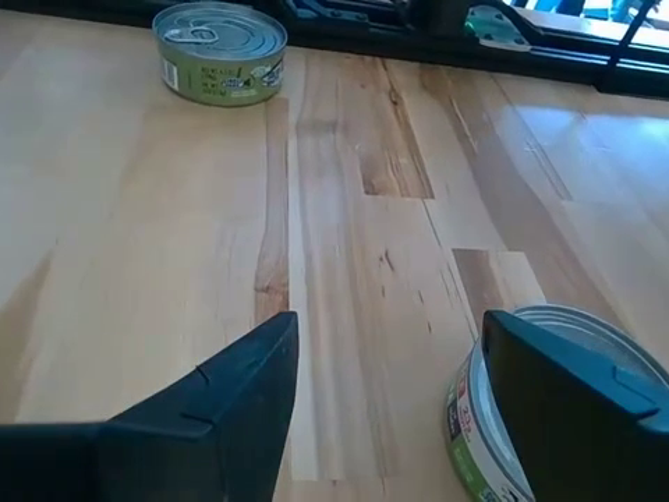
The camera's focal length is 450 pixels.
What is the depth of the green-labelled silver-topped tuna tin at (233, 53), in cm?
28.9
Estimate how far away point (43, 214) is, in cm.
21.6
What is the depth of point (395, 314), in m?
0.21
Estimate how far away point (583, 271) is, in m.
0.26
